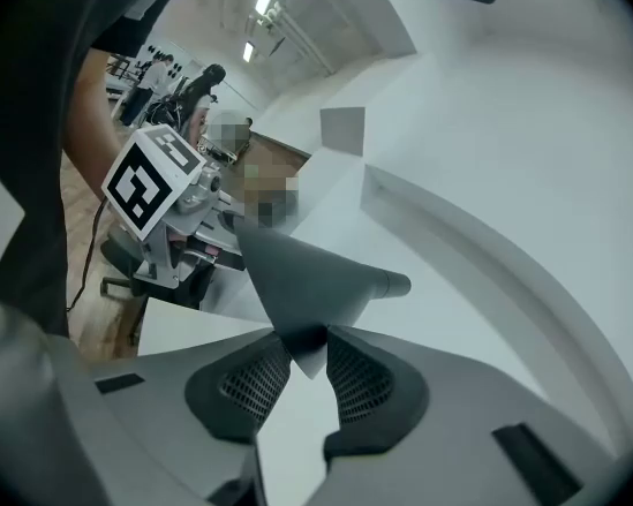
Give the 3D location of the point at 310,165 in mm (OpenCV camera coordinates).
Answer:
(-31, -493, 910)

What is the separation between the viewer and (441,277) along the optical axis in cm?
50.1

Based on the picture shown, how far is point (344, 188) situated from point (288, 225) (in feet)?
0.992

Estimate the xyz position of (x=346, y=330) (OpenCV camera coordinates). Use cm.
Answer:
(1.9, 4.8, 10.4)

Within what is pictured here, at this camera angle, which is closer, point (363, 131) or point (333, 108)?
point (363, 131)

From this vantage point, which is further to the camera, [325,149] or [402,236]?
[325,149]

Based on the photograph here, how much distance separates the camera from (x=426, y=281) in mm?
528

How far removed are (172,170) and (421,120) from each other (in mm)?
876

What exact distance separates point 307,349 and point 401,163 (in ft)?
2.230

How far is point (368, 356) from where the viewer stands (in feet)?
0.250

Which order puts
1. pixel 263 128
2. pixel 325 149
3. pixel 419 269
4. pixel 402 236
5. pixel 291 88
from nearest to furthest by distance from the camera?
pixel 419 269, pixel 402 236, pixel 325 149, pixel 263 128, pixel 291 88

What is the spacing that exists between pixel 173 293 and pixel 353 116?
116.3cm

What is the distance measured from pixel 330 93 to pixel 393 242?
195.7 centimetres

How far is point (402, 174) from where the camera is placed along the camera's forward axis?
1.779 feet

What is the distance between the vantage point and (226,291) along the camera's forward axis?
102.9cm

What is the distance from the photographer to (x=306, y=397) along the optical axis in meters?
0.589

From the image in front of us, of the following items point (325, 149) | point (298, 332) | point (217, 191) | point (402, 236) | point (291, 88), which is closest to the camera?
point (298, 332)

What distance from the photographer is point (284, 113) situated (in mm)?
2363

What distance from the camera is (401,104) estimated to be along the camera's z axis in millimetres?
563

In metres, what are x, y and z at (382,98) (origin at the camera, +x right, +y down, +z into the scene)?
(0.268, -0.610, 0.524)

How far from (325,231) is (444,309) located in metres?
0.577

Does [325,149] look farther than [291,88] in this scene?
No

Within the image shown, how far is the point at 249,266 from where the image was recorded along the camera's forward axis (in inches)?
3.99
